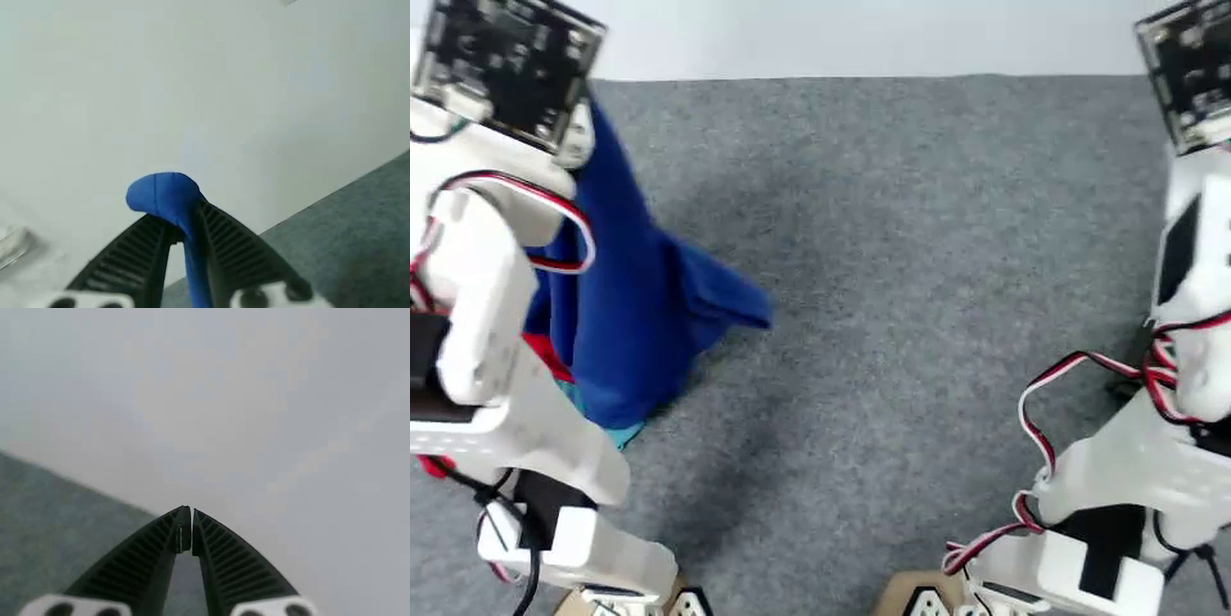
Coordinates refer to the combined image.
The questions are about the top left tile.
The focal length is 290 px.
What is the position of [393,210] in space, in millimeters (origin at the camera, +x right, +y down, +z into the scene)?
(301, 88, 460)

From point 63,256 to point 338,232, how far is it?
0.482m

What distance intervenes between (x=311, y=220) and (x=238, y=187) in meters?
0.146

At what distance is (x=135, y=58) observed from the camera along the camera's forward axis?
16.32 inches

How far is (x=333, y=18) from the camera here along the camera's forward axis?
0.435 metres

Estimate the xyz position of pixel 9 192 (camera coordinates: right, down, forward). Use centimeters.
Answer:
(-30.8, 5.9, 45.8)

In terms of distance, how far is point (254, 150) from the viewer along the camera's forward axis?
50.3 cm

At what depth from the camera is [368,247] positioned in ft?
1.429

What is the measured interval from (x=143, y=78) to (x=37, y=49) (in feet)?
0.467

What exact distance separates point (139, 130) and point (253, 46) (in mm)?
217

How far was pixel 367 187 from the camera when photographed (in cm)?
51.9

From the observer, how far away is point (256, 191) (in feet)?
1.749

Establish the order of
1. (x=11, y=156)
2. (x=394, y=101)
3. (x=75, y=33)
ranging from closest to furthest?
1. (x=75, y=33)
2. (x=11, y=156)
3. (x=394, y=101)

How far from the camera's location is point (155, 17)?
0.400m

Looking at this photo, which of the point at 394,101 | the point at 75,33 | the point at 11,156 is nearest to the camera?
the point at 75,33

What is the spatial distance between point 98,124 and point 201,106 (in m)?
0.160

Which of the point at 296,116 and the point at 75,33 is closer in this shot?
the point at 75,33

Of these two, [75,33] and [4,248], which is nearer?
[75,33]

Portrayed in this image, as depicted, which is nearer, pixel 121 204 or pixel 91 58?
pixel 91 58

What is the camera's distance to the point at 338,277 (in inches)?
16.79

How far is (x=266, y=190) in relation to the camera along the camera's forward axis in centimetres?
53.5

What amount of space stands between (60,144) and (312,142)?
417 mm

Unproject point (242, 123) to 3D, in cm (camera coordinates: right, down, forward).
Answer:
(6.4, -5.2, 48.1)
